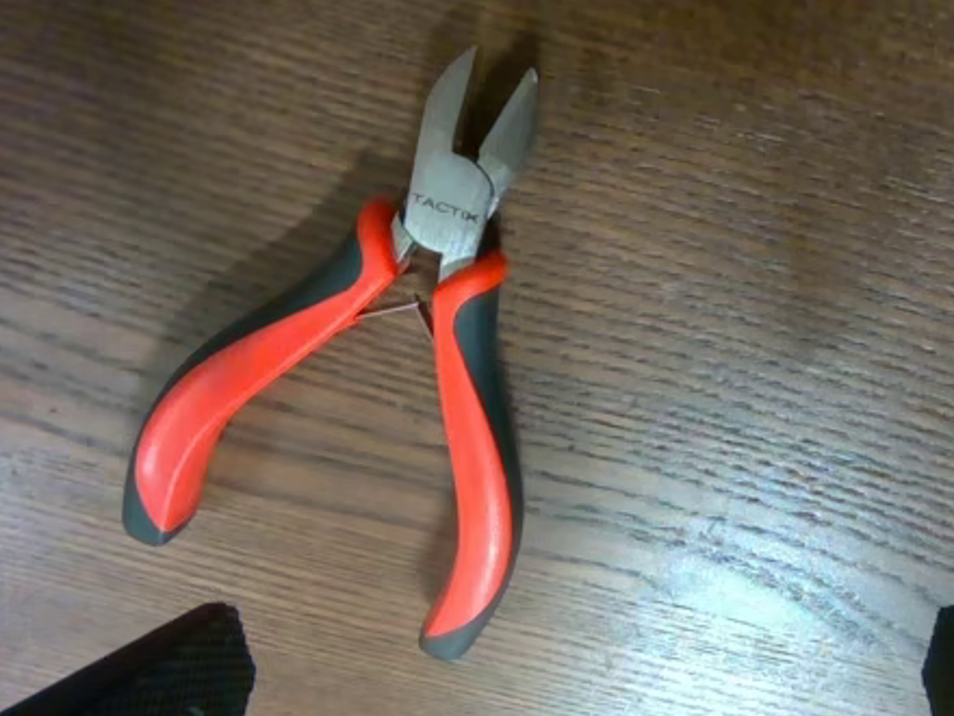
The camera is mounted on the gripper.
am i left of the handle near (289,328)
no
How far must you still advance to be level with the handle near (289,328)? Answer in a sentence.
Measured along the approach axis, the fingertips are short of the handle near (289,328) by 1.4 in.
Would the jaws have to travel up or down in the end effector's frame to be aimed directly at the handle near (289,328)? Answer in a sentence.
For pointing at the handle near (289,328), the required vertical shift in the end effector's frame is up.
